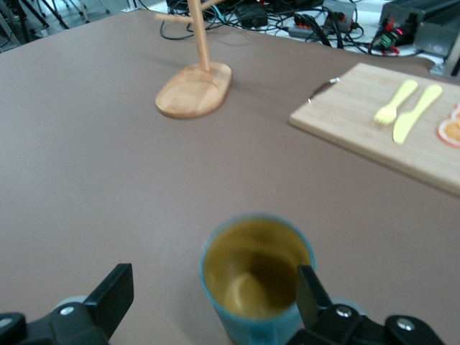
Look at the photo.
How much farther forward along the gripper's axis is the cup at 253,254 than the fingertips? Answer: about 0.093 metres
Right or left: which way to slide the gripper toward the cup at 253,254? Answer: right
